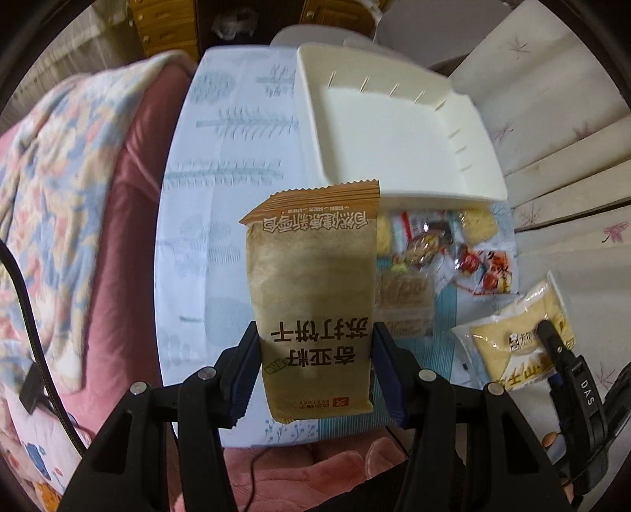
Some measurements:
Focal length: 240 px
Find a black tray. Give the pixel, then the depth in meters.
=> No black tray in view.
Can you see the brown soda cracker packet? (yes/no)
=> Yes.
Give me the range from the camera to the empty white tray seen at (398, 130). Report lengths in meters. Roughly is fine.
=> 0.34 metres.
